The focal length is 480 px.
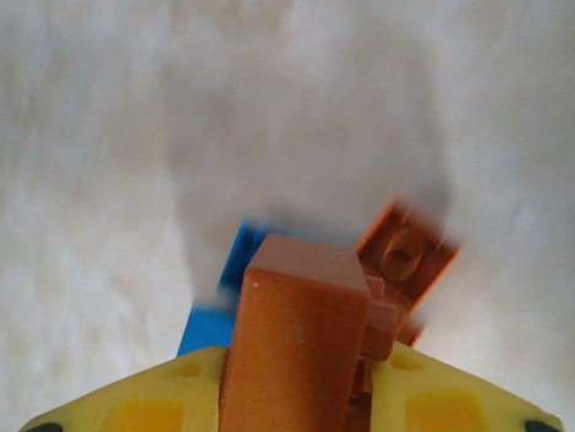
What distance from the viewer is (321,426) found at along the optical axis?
0.064m

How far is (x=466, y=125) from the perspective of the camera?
0.661ft

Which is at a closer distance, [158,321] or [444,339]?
[444,339]

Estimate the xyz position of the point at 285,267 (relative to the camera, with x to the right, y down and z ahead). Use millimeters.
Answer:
(0, 8, 75)

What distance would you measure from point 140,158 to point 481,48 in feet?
0.577

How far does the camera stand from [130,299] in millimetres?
248

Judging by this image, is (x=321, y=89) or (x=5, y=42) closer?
(x=321, y=89)

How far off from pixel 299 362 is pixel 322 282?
1.2 cm

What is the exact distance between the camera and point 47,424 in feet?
0.207

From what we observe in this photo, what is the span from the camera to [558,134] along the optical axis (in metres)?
0.189

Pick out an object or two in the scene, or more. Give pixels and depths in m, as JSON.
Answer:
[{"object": "upright orange lego", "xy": [294, 362], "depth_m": 0.072}, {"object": "blue lego", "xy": [214, 320], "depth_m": 0.196}]

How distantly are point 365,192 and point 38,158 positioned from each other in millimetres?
198

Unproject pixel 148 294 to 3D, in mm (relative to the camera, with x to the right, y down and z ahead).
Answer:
(-71, 40, 245)

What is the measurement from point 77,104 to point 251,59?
0.112 meters

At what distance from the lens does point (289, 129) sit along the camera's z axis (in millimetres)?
229

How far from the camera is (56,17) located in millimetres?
291

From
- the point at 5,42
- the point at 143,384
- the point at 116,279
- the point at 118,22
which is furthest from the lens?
the point at 5,42

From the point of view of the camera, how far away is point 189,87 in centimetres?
25.1
